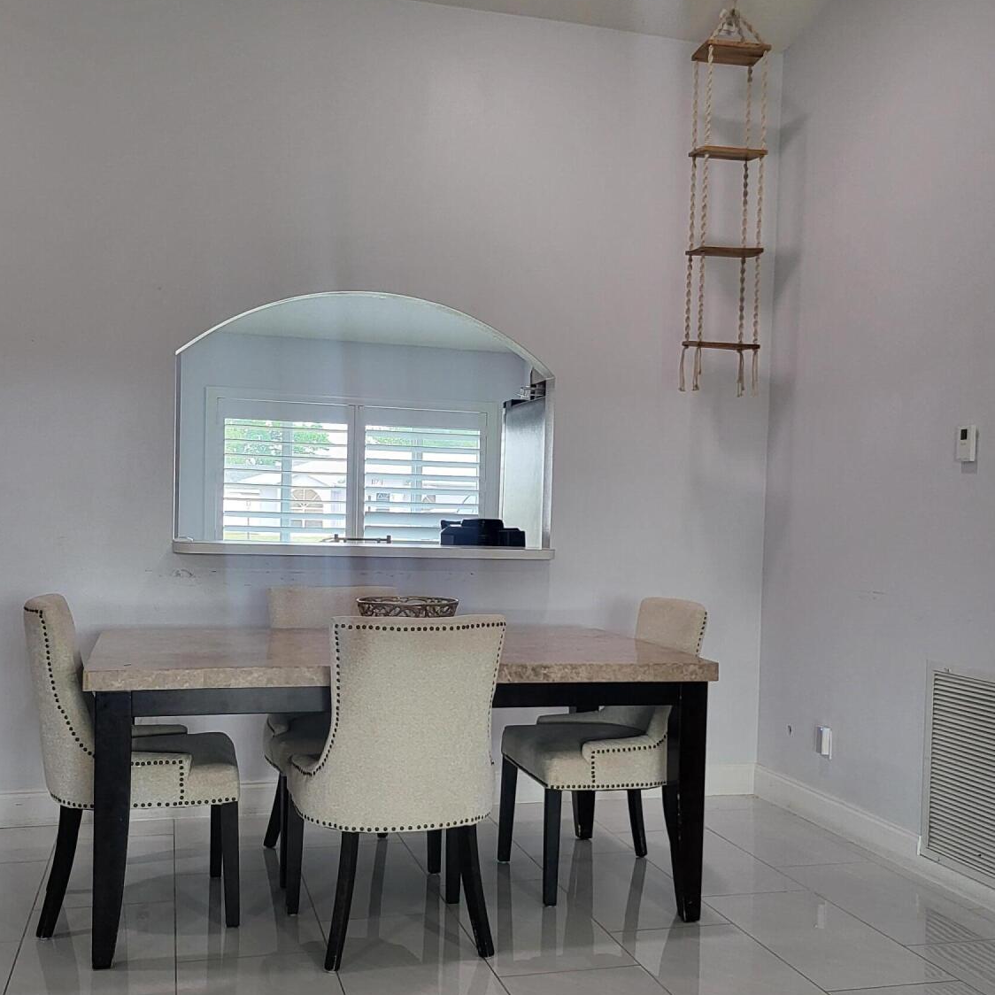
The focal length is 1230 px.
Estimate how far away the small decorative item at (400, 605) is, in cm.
385.0
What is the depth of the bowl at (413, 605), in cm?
385.0
